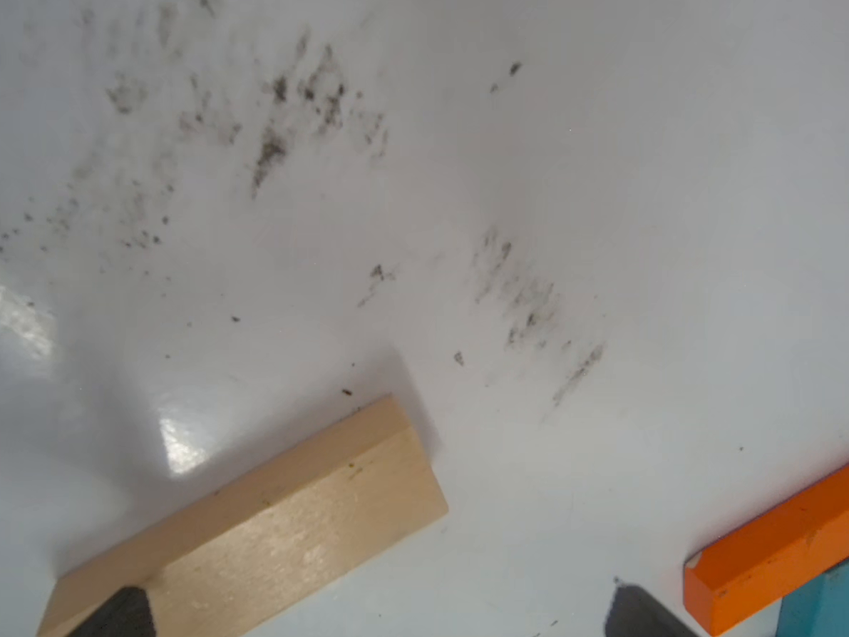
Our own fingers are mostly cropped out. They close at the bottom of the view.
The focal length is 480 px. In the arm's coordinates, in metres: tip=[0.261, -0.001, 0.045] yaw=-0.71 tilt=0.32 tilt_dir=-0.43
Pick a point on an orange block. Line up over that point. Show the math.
Orange block: pixel (799, 538)
Going straight down, the gripper lands at: (355, 537)
Offset right in the picture ~ 0.168 m
Offset up in the picture ~ -0.047 m
Picture right, in the arm's axes = (cos(yaw), sin(yaw)) = (cos(-0.71), sin(-0.71)) = (0.758, -0.652)
Picture up, in the arm's axes = (-sin(yaw), cos(yaw)) = (0.652, 0.758)
Move = offset right * picture right + offset up * picture up = 0.168 * (0.758, -0.652) + (-0.047) * (0.652, 0.758) = (0.097, -0.145) m
Target = tip + move = (0.261, -0.001) + (0.097, -0.145) = (0.358, -0.146) m
Length of the move = sqrt(0.097**2 + (-0.145)**2) = 0.174 m
Lined up before the move (within 0.02 m)? 0.174 >= 0.02, so no
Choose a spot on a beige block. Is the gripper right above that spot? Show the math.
Beige block: pixel (310, 514)
Going straight down, the gripper lands at: (355, 537)
Offset right in the picture ~ -0.010 m
Offset up in the picture ~ 0.009 m
Picture right, in the arm's axes = (cos(yaw), sin(yaw)) = (cos(-0.71), sin(-0.71)) = (0.758, -0.652)
Picture up, in the arm's axes = (-sin(yaw), cos(yaw)) = (0.652, 0.758)
Move = offset right * picture right + offset up * picture up = -0.010 * (0.758, -0.652) + 0.009 * (0.652, 0.758) = (-0.002, 0.013) m
Target = tip + move = (0.261, -0.001) + (-0.002, 0.013) = (0.259, 0.012) m
Length of the move = sqrt((-0.002)**2 + 0.013**2) = 0.013 m
Lined up (within 0.02 m)? 0.013 < 0.02, so yes
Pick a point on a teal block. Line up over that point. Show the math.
Teal block: pixel (818, 615)
Going straight down, the gripper lands at: (355, 537)
Offset right in the picture ~ 0.201 m
Offset up in the picture ~ -0.095 m
Picture right, in the arm's axes = (cos(yaw), sin(yaw)) = (cos(-0.71), sin(-0.71)) = (0.758, -0.652)
Picture up, in the arm's axes = (-sin(yaw), cos(yaw)) = (0.652, 0.758)
Move = offset right * picture right + offset up * picture up = 0.201 * (0.758, -0.652) + (-0.095) * (0.652, 0.758) = (0.090, -0.203) m
Target = tip + move = (0.261, -0.001) + (0.090, -0.203) = (0.351, -0.204) m
Length of the move = sqrt(0.090**2 + (-0.203)**2) = 0.222 m
Lined up before the move (within 0.02 m)? 0.222 >= 0.02, so no
